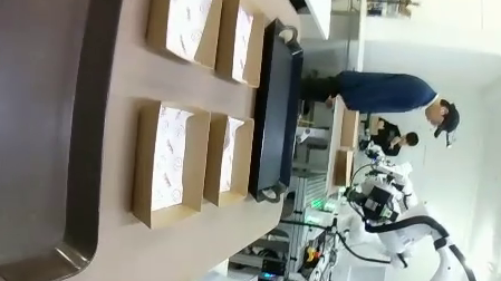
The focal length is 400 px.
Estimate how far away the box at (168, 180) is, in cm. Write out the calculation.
Real size ≈ 15.6 cm
Opposite edges: (165, 225), (175, 103)
Apparent size = √((175 − 165)² + (225 − 103)²) = 122 px
Distance from the camera = focal length × real size / apparent size = 400 × 15.6 / 122 = 51.1 cm
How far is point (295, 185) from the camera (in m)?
2.80
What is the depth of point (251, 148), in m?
0.75
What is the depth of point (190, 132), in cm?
55.4
